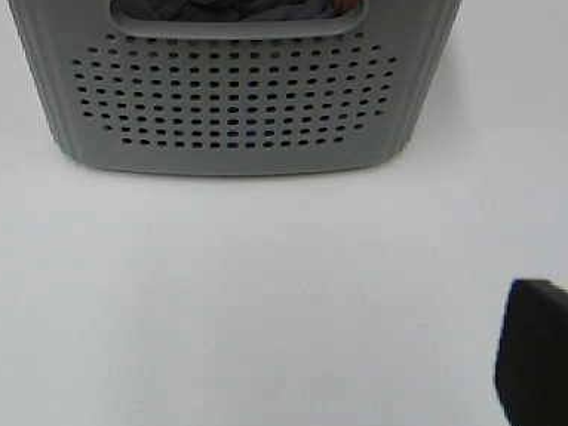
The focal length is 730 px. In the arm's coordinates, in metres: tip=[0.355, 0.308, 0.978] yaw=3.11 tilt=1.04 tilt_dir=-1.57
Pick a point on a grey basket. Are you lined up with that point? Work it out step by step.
Grey basket: at (230, 101)
Going straight down, the gripper lands: below the picture
Error right in the picture ~ 0.006 m
Error up in the picture ~ 0.213 m
Picture right, in the arm's axes = (cos(yaw), sin(yaw)) = (cos(3.11), sin(3.11)) = (-1.000, 0.032)
Picture up, in the arm's axes = (-sin(yaw), cos(yaw)) = (-0.032, -1.000)
Move = error right * picture right + error up * picture up = 0.006 * (-1.000, 0.032) + 0.213 * (-0.032, -1.000) = (-0.013, -0.213) m
New position = tip + move = (0.355, 0.308) + (-0.013, -0.213) = (0.342, 0.095) m
Distance to move = sqrt((-0.013)**2 + (-0.213)**2) = 0.213 m
Lined up (within 0.02 m)? 0.213 >= 0.02, so no
